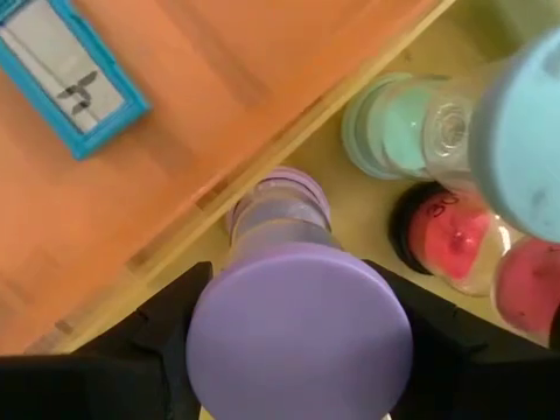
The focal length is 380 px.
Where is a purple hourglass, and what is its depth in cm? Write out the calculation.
Pixel: (296, 306)
Edge pixels: (201, 293), (393, 293)
Apparent size = 393 - 201 = 192 px
True size: about 3.5 cm
Depth = focal length * true size / apparent size = 380 * 3.5 / 192 = 6.9 cm
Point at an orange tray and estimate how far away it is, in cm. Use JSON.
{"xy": [15, 210], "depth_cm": 16.4}
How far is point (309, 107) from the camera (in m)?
0.16
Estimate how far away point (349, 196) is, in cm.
17.2
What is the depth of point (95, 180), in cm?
16.3
